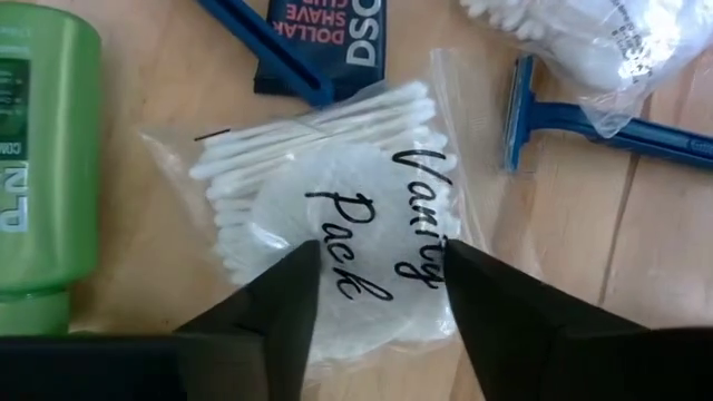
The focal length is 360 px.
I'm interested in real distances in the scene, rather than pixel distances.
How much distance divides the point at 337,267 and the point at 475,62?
90mm

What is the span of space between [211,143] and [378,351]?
0.088m

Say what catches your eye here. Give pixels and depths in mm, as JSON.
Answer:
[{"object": "dark tube", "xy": [323, 33], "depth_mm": 123}, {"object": "blue razor", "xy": [560, 116], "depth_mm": 118}]

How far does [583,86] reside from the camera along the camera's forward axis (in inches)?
4.26

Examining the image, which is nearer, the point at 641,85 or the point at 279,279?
the point at 279,279

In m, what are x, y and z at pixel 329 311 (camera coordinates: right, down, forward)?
(-0.008, 0.033, 0.105)

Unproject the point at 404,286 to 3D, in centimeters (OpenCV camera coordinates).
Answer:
(1.4, 2.5, 10.5)

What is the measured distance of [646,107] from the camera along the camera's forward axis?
0.136 m

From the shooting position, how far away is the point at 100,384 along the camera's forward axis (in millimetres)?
34

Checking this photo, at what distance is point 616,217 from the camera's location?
0.433 ft

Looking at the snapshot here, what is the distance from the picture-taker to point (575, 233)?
0.429 feet

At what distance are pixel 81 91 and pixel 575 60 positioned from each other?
0.147m

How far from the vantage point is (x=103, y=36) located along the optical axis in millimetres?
126

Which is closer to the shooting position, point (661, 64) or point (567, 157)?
point (661, 64)

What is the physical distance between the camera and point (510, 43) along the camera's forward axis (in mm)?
132

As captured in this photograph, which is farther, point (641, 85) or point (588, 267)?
point (588, 267)

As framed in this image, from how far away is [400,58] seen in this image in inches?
5.17

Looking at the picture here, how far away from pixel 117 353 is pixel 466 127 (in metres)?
0.123
